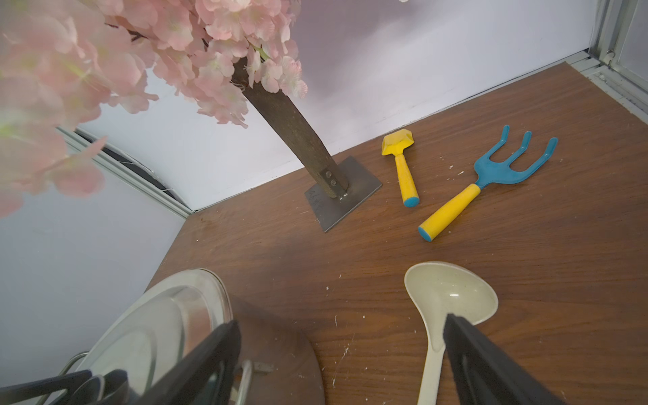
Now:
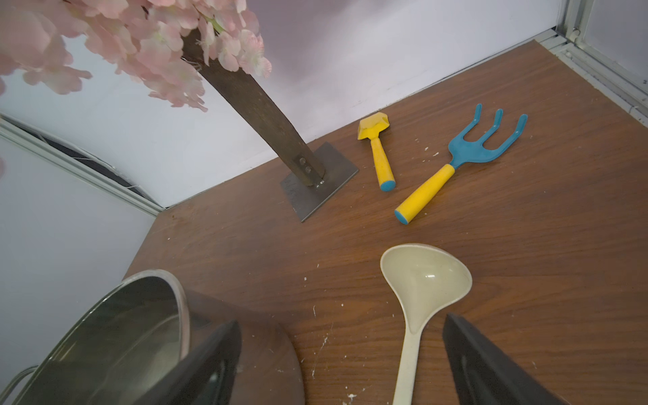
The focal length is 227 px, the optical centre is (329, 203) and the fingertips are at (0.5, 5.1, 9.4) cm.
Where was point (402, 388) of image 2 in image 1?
[424, 404]
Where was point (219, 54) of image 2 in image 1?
[262, 78]
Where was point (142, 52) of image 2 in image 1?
[200, 77]
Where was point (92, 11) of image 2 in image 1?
[163, 45]
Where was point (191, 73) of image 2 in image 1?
[238, 95]
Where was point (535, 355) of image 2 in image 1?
[565, 385]
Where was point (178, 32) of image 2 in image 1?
[231, 60]
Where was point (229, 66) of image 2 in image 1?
[270, 89]
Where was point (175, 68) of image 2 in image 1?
[225, 90]
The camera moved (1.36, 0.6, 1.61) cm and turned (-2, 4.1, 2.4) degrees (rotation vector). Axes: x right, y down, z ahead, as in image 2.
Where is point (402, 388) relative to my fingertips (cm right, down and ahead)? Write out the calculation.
Same point in image 1: (424, 404)
Lens distortion: small
With the camera's turn undone = (424, 404) rotated by (2, -4.1, -2.4) degrees = (411, 382)
Shift in x = 411 − 402 = 9 px, too small to triangulate
Depth ≈ 22.3 cm
Right of the camera ≈ 7.1 cm
Down from the camera ≈ 17.0 cm
Offset = (right, down, depth) − fingertips = (7.1, 17.0, 22.3) − (0.5, 5.1, 9.4) = (6.6, 11.9, 12.9) cm
If I closed now, would that point be between the fingertips? no
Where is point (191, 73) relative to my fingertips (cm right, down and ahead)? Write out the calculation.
Same point in image 1: (238, 95)
Lens distortion: small
With the camera's turn undone = (238, 95) rotated by (2, -4.1, -2.4) degrees = (212, 86)
Shift in x = 212 − 191 = 21 px
Pixels from centre = 212 − 329 = -117 px
Depth = (focal length × move right − pixels from centre × move ahead) / shift = (227 × 1.36 − (-117) × 1.61) / 21 = (308.72 − (-188.37)) / 21 = 497.09 / 21 = 23.7 cm
Right of the camera ≈ -14.5 cm
Down from the camera ≈ -12.6 cm
Offset = (right, down, depth) − fingertips = (-14.5, -12.6, 23.7) − (0.5, 5.1, 9.4) = (-15.0, -17.7, 14.3) cm
If I closed now, would that point be between the fingertips? no
